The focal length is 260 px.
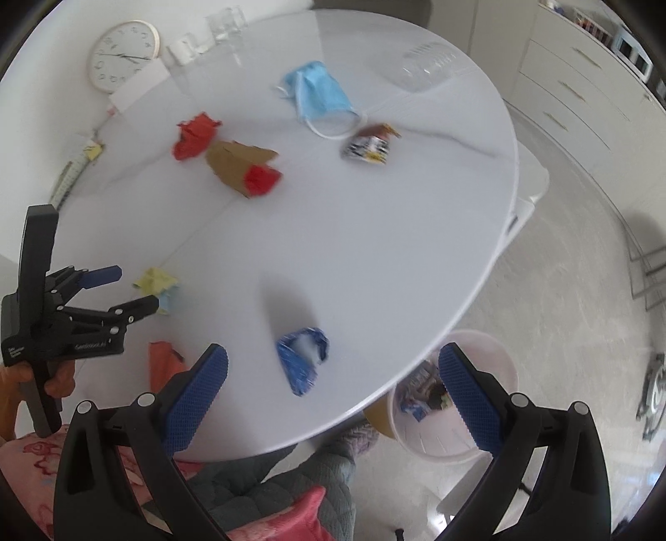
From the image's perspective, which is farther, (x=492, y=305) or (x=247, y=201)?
(x=492, y=305)

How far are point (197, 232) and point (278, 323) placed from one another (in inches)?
5.72

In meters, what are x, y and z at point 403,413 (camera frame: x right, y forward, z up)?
(0.166, 0.514, -0.321)

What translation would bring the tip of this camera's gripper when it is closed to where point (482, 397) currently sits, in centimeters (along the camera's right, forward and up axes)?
(5.0, -6.1, -0.5)

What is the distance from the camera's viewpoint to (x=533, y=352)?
31.56 inches

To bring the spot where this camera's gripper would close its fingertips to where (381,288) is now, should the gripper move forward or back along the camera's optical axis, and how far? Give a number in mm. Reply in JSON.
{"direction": "forward", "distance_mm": 87}

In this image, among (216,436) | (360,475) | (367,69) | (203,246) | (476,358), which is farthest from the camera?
(360,475)

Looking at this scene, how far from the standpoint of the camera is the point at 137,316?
0.169 meters

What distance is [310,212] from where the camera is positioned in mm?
247

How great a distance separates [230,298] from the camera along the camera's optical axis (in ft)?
0.755

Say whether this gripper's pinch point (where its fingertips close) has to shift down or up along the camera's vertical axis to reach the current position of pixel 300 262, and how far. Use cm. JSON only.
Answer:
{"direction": "up", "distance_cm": 4.7}

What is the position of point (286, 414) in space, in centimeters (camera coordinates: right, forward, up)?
(-3.9, 19.2, -11.9)

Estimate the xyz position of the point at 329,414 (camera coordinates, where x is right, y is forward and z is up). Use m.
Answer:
(-0.003, 0.189, -0.115)

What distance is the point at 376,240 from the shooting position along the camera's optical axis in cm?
23.0

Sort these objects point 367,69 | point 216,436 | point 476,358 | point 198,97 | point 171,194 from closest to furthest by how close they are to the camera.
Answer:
point 216,436
point 171,194
point 367,69
point 198,97
point 476,358

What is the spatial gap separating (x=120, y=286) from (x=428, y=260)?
0.371 m

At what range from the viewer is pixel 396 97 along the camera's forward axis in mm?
294

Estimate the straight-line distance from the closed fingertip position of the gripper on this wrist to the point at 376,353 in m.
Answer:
0.084

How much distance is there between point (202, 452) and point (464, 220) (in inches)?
13.73

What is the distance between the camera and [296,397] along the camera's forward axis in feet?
0.643

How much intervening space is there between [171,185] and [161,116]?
10.62 inches

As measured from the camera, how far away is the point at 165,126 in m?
0.358

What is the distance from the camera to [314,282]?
225mm

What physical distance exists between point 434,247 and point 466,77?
1.196 feet

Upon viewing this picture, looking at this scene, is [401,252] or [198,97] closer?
[401,252]

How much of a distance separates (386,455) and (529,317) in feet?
2.679

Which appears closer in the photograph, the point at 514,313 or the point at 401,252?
the point at 401,252
